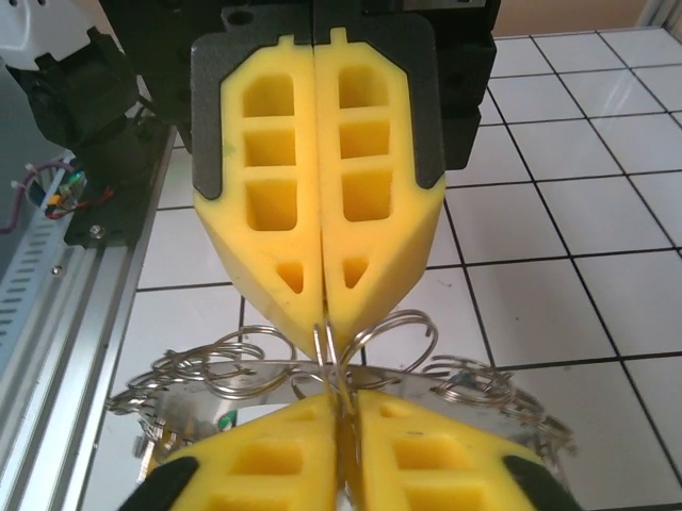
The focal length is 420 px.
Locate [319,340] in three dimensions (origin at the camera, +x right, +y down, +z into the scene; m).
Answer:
(-0.004, 0.015, 0.080)

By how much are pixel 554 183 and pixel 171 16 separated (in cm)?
43.2

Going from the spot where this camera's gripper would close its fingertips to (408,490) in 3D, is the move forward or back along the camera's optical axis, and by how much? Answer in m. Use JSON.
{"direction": "back", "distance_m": 0.036}

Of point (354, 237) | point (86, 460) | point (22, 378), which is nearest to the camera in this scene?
point (354, 237)

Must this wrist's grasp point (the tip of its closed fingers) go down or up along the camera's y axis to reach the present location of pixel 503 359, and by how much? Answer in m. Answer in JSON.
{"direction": "down", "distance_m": 0.044}

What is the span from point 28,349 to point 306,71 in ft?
1.24

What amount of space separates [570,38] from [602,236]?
0.39m

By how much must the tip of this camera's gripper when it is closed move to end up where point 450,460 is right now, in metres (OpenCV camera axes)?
(0.016, -0.001, -0.023)

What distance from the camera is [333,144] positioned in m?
0.09

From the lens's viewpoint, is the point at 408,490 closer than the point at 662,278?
Yes

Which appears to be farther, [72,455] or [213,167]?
[72,455]

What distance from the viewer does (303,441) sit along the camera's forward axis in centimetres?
6.9

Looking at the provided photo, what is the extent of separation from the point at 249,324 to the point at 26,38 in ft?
0.90

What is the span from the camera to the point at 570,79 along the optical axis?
55.5 centimetres

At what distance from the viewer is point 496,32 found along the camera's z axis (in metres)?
0.66

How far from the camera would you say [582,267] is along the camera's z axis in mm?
378

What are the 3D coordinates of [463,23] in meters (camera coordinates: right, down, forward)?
(0.034, -0.066, 0.117)

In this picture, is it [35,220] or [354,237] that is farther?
[35,220]

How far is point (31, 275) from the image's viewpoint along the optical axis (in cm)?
39.1

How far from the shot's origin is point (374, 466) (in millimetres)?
61

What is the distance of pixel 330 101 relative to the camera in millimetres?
87

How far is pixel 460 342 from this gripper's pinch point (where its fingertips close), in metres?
0.27

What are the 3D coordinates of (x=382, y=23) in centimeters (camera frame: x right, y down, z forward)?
(0.9, -5.2, 9.1)

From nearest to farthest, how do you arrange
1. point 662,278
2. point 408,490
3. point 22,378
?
1. point 408,490
2. point 22,378
3. point 662,278

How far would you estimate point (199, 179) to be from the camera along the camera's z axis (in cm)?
8.4

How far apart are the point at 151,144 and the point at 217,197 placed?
0.46m

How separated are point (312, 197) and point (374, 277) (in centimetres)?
2.0
